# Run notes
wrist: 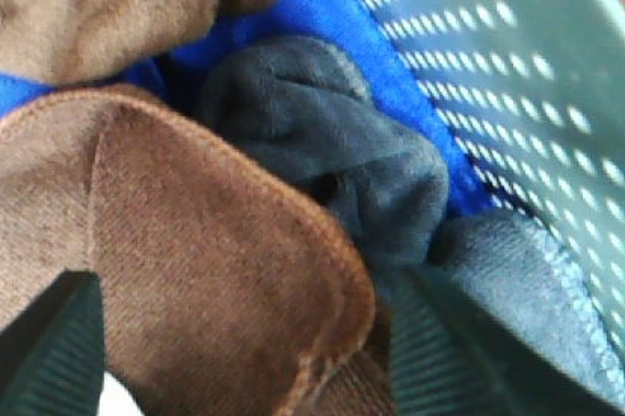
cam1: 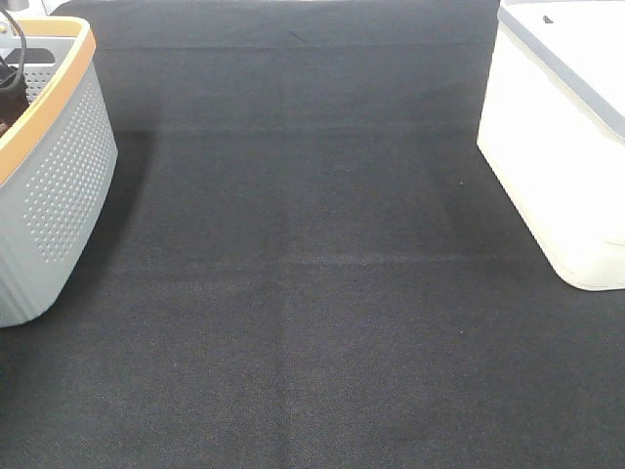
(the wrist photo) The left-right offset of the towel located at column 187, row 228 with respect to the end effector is 1.2 centimetres to the left.
